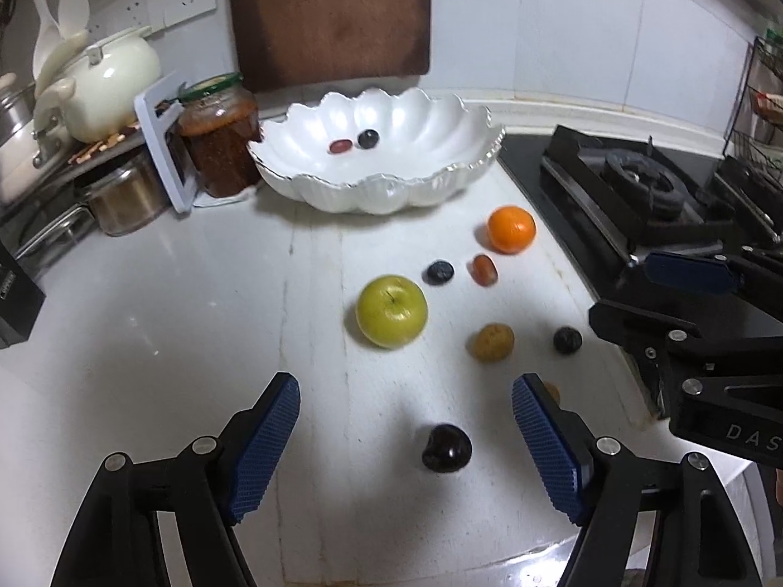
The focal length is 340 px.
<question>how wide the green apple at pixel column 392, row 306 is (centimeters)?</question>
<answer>4.6</answer>
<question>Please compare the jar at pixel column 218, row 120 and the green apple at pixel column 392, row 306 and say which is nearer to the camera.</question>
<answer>green apple</answer>
